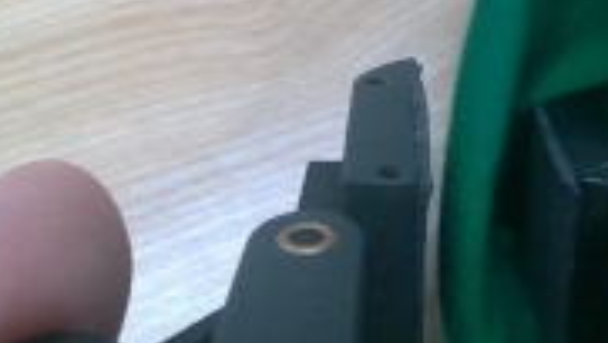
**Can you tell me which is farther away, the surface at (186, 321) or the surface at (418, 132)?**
the surface at (186, 321)

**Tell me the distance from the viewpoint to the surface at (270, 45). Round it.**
13 centimetres

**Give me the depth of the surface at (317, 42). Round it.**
13 centimetres

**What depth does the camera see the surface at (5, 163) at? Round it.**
13 centimetres

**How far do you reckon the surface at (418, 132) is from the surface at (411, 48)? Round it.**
5 centimetres

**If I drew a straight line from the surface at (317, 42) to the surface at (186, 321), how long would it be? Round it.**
5 centimetres

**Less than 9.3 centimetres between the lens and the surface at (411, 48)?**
no

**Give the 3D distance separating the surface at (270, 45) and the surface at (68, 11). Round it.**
4 centimetres

